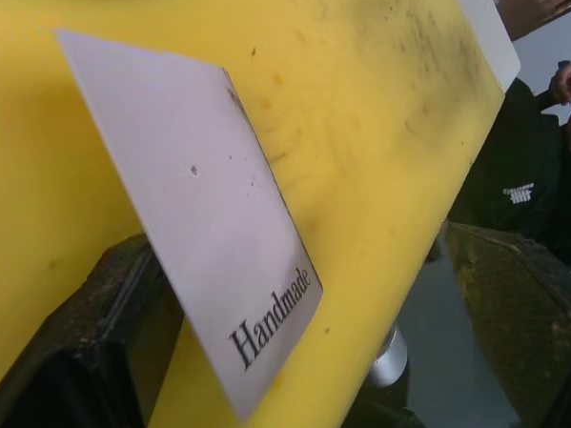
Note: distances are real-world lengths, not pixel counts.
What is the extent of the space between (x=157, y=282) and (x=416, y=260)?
0.492ft

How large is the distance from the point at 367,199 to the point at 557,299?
0.370 ft

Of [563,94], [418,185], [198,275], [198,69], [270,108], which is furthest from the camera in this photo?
[563,94]

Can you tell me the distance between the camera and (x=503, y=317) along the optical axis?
0.251 ft

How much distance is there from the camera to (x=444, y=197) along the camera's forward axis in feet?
0.75

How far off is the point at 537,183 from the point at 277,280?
959 millimetres

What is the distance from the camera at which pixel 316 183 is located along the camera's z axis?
15.2 cm

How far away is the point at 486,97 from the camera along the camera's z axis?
13.24 inches

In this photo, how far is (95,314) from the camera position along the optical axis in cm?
6.1

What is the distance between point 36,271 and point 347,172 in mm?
123

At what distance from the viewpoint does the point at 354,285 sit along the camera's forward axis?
0.15 m

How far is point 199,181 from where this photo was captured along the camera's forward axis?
0.272 feet

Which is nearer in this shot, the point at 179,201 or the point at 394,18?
the point at 179,201

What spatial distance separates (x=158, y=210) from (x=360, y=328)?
4.19 inches

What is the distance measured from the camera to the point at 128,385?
0.203ft

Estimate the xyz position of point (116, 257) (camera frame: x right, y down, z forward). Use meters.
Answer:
(-0.032, 0.008, 0.072)

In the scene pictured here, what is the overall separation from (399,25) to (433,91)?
0.05 m

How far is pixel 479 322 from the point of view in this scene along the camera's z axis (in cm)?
8.6

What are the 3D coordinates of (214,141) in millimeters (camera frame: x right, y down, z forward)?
(-18, -18, 96)

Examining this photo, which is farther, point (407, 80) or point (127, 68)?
point (407, 80)

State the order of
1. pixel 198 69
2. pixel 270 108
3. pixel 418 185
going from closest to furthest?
pixel 198 69 → pixel 270 108 → pixel 418 185

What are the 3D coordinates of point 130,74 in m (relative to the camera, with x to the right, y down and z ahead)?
(-0.032, -0.028, 0.076)
